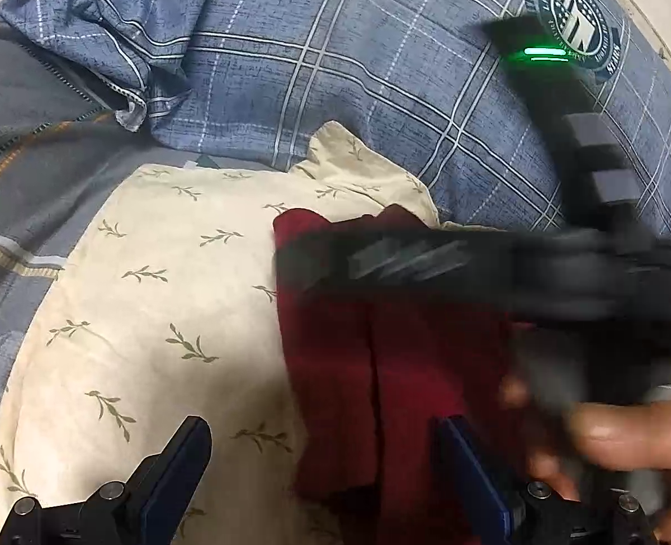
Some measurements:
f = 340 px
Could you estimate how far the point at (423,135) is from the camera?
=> About 31.5 centimeters.
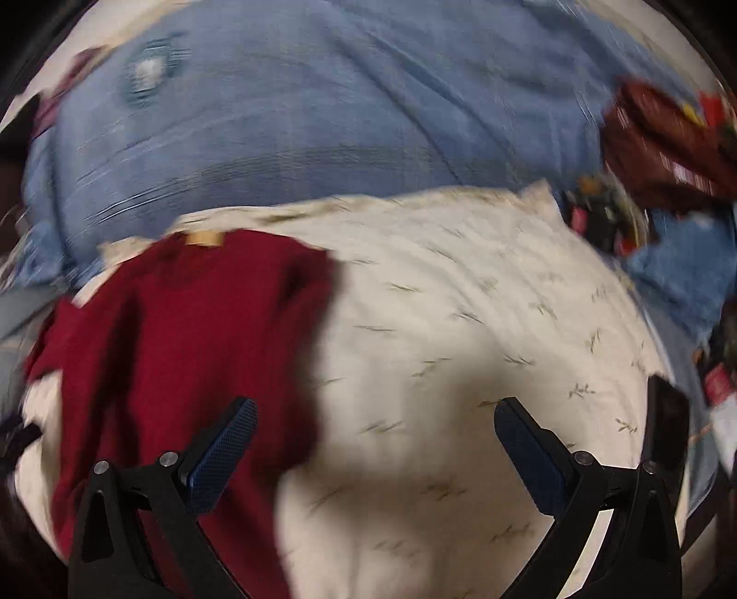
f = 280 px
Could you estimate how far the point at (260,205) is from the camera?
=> About 35.9 centimeters.
